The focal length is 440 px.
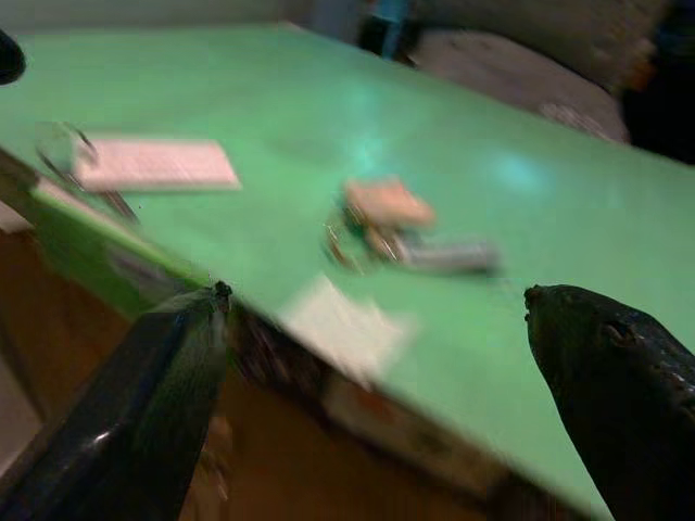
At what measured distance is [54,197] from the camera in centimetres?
23.2

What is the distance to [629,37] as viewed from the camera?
2.649 feet

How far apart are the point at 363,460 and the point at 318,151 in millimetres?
211

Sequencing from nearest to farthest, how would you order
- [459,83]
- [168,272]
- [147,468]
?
[147,468] < [168,272] < [459,83]

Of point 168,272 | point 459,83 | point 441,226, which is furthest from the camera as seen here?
point 459,83

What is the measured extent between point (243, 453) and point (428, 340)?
6.40 inches

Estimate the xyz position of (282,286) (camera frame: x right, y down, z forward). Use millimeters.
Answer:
(-29, 13, 207)

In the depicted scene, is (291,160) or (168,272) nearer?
(168,272)

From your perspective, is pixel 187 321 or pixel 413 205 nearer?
pixel 187 321

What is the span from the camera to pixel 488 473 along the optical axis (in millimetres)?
177

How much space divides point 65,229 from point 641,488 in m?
0.26

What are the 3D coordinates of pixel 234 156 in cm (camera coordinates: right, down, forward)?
(-7.3, -6.7, 29.4)

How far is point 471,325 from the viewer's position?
0.692 ft

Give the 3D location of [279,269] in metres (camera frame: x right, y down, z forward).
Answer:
(-0.032, 0.006, 0.215)

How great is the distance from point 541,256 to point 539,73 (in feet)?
2.25

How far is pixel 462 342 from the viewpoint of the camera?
0.20 meters

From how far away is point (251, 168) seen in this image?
286 millimetres

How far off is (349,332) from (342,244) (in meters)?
0.06

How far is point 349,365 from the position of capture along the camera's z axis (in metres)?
0.18

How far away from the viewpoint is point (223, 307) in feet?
0.33

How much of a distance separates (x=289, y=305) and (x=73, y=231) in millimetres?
127

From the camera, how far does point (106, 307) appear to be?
0.881ft

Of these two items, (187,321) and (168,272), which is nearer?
(187,321)
